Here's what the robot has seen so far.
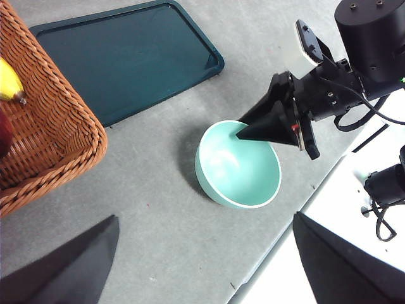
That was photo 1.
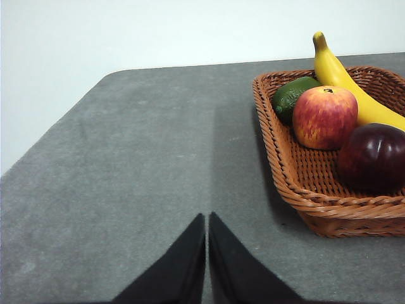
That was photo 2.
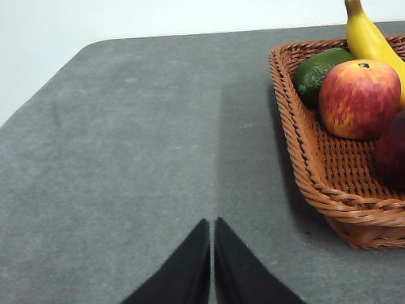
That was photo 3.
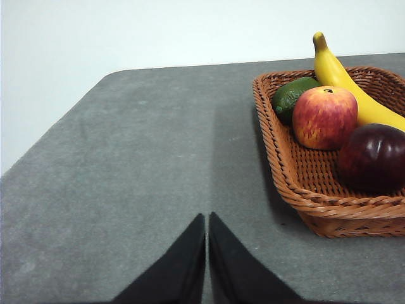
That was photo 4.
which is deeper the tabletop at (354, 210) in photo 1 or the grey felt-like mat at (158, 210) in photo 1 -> The tabletop.
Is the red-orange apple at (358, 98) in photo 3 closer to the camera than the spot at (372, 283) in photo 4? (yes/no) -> No.
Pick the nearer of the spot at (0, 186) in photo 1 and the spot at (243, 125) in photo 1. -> The spot at (0, 186) in photo 1.
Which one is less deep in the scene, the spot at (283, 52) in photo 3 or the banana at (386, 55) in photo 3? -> The banana at (386, 55) in photo 3.
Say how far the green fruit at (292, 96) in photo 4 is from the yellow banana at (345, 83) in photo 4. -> 68 mm.
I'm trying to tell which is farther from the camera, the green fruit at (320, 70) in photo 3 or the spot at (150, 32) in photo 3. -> The spot at (150, 32) in photo 3.
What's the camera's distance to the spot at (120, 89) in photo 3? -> 506 mm.
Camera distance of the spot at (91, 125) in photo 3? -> 427 mm.
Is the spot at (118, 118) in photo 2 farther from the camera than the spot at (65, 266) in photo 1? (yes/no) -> Yes.
